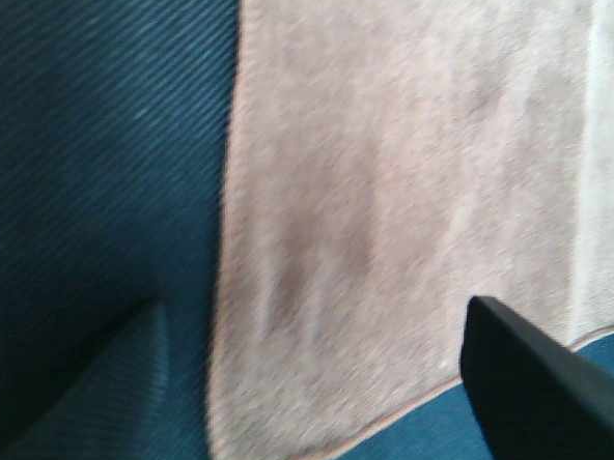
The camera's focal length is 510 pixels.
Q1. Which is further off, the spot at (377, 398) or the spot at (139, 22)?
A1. spot at (377, 398)

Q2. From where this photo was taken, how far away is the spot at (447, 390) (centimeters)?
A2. 19.5

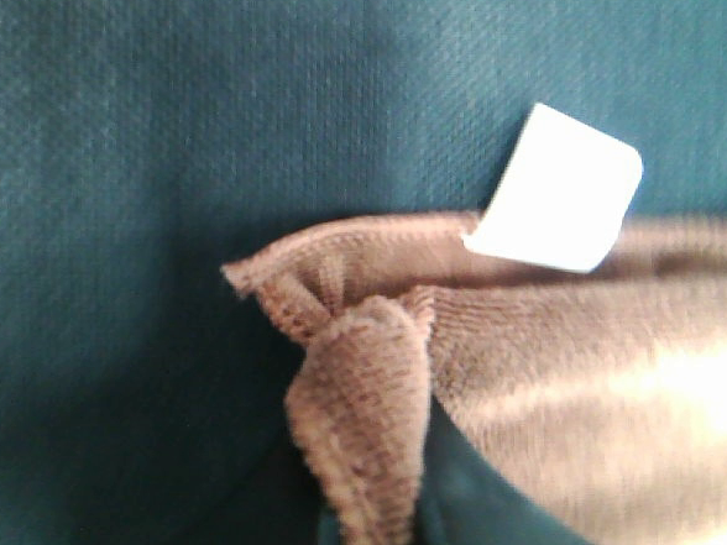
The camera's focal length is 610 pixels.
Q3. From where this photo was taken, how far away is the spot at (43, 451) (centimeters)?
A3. 11.0

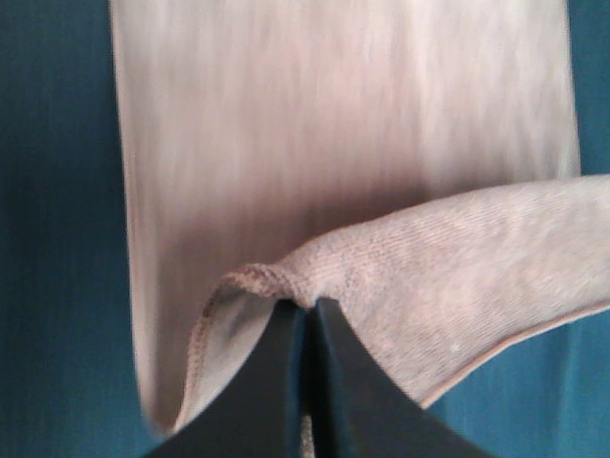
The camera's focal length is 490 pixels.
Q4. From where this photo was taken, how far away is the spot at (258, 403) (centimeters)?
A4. 7.6

